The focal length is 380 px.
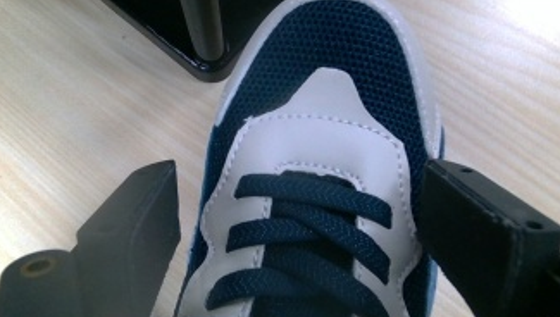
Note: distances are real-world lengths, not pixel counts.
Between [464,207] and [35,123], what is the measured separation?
20.0 cm

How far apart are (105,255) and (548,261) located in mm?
77

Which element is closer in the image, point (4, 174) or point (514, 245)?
point (514, 245)

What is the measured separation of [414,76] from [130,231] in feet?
0.279

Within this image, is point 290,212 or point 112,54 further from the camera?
point 112,54

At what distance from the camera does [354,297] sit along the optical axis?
8.2cm

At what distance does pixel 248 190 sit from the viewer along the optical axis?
0.098 metres

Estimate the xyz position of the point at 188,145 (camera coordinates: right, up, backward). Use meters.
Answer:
(-0.047, 0.007, -0.189)

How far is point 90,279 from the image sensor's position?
0.210 feet

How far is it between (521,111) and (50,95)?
0.252 m

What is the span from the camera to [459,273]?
0.082 meters

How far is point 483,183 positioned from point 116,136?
0.548ft

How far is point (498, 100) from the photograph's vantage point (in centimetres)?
20.8

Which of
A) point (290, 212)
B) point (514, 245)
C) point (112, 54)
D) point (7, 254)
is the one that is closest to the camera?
point (514, 245)

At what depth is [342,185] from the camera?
3.83 inches

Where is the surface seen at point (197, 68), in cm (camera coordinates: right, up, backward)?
(-4.2, 4.6, -19.0)

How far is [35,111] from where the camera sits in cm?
19.0

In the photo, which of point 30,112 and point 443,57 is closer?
point 30,112

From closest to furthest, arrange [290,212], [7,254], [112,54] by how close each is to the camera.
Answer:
1. [290,212]
2. [7,254]
3. [112,54]

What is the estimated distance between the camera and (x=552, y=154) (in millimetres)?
202

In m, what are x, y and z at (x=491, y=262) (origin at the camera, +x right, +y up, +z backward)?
(0.040, -0.020, -0.072)

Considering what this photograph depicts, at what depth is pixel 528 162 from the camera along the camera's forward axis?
0.200 metres
